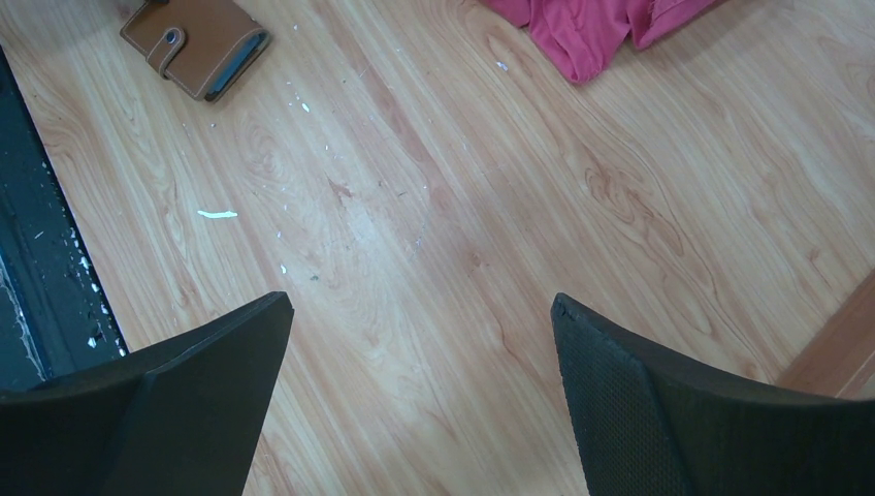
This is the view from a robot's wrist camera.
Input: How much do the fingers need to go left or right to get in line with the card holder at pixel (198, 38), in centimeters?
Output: 18.1 centimeters left.
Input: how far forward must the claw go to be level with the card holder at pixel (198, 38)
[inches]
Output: Approximately 10.5 inches.
